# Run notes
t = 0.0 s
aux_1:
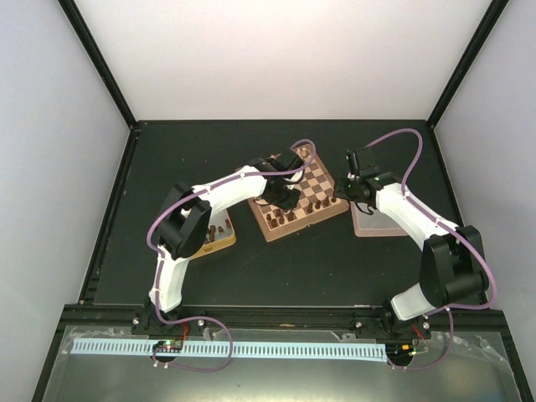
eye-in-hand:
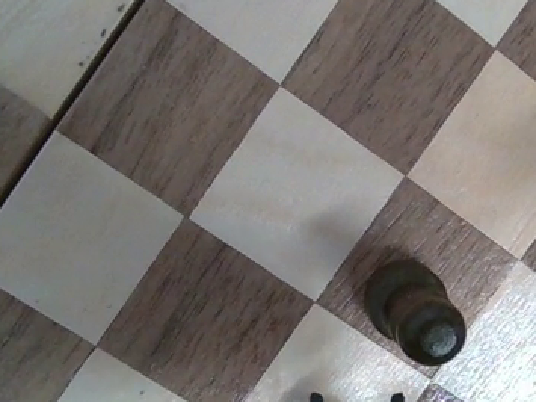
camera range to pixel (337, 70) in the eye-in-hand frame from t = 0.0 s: 113 millimeters.
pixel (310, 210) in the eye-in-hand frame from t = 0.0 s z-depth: 115 millimeters.
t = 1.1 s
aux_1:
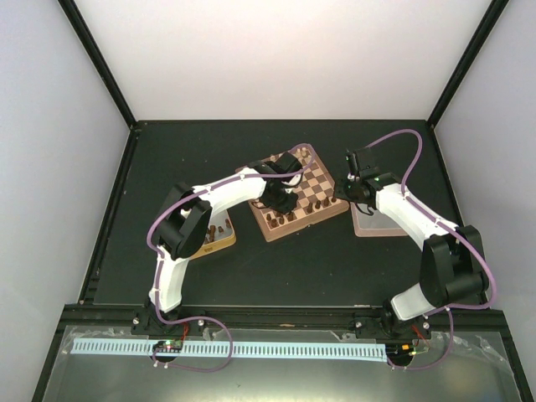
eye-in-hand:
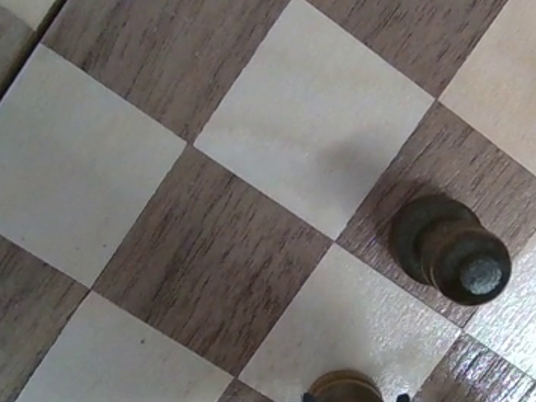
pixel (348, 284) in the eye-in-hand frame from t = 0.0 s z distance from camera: 116 millimeters.
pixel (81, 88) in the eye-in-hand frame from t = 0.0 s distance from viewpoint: 114 millimeters.
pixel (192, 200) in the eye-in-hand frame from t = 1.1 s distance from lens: 104 millimeters.
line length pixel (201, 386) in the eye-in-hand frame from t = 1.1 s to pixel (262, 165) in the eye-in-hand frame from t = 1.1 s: 41 millimeters.
